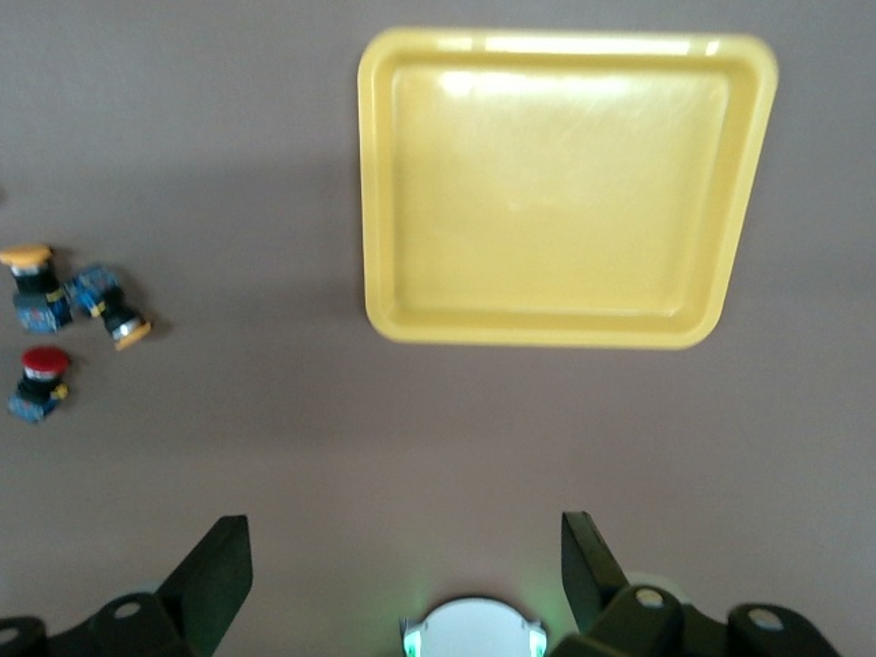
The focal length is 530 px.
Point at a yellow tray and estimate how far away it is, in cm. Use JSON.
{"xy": [557, 178], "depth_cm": 47.1}
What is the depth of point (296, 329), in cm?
53.5
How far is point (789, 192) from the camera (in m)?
0.47
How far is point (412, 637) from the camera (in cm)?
68.7
